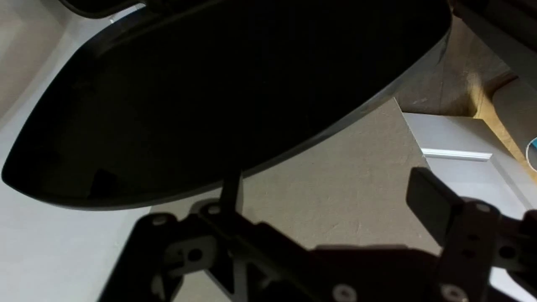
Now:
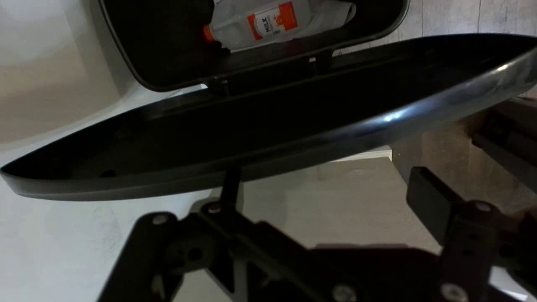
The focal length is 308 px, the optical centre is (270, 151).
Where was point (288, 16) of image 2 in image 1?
out of view
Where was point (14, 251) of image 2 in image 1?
[3, 200]
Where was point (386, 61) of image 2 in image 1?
out of view
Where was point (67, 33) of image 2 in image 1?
out of view
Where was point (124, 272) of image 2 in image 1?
on the gripper
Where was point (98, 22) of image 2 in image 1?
out of view
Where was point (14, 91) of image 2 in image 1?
out of view
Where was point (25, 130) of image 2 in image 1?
out of view
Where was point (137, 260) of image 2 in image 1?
on the gripper
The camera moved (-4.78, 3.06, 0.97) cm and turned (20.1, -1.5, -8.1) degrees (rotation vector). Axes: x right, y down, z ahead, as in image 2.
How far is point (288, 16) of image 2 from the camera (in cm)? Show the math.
In image 1: out of view, so can't triangulate
Depth ≈ 69.2 cm
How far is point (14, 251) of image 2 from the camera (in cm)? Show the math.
In image 1: (3, 200)
Lens distortion: small
Without the rotation = (3, 200) rotated by (-20.1, 1.5, 8.1) degrees = (-22, 276)
Shift in x = -22 − 14 = -36 px
Pixels from centre = -22 − 270 = -292 px
Depth = (focal length × move right − pixels from centre × move ahead) / shift = (308 × (-4.78) − (-292) × 0.97) / (-36) = (-1472.24 − (-283.24)) / (-36) = -1189 / (-36) = 33.0 cm
